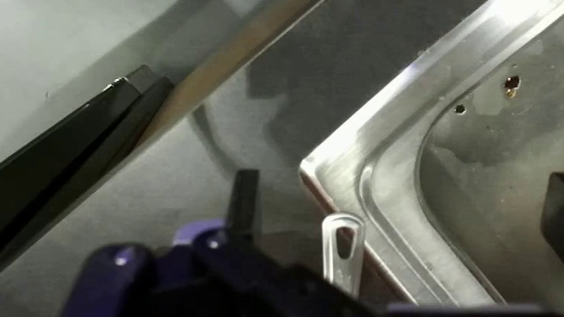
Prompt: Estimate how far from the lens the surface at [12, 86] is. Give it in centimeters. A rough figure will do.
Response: 114 cm

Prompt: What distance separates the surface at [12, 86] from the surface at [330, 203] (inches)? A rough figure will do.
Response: 42 in

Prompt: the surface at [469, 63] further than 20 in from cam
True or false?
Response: false

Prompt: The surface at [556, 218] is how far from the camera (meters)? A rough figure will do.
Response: 0.15 m

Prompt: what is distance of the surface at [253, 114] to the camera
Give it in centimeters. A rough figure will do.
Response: 28 cm

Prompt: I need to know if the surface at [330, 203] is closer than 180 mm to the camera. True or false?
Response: false

